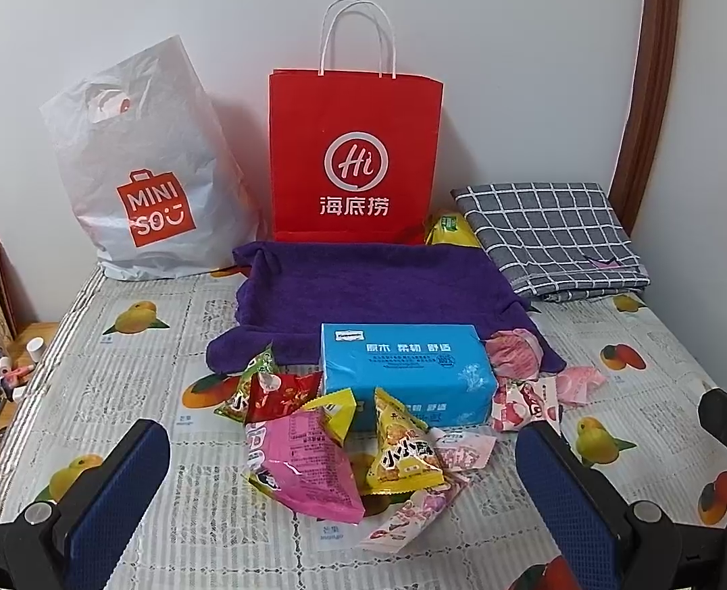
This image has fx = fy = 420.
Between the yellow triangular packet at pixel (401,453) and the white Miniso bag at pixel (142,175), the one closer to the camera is the yellow triangular packet.
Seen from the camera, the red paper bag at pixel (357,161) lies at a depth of 52.7cm.
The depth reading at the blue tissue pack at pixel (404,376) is 34.4cm.
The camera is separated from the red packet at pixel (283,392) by 32.3cm.
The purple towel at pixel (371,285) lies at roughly 55.8cm from the camera.
